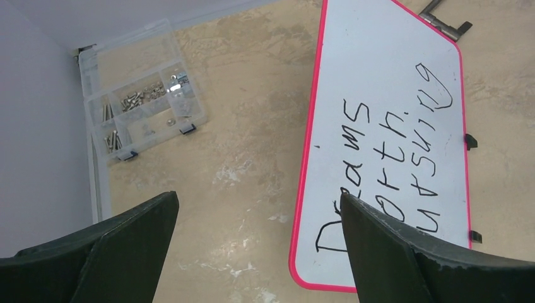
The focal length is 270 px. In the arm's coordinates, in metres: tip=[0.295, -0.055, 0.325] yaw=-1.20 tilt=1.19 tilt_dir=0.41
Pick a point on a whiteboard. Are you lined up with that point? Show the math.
Whiteboard: at (385, 148)
Spot straight below the gripper: (283, 233)
Offset right in the image ≈ 0.135 m
Offset up in the image ≈ 0.094 m
Image right, in the arm's axes = (cos(yaw), sin(yaw)) = (cos(-1.20), sin(-1.20)) = (0.362, -0.932)
Image up, in the arm's axes = (-sin(yaw), cos(yaw)) = (0.932, 0.362)
Move = offset right × image right + offset up × image up = 0.135 × (0.362, -0.932) + 0.094 × (0.932, 0.362) = (0.136, -0.092) m
Goal = tip + move = (0.295, -0.055) + (0.136, -0.092) = (0.431, -0.147) m
Distance to move = √(0.136² + (-0.092)²) = 0.164 m
Lined up (within 0.02 m)? 0.164 ≥ 0.02, so no
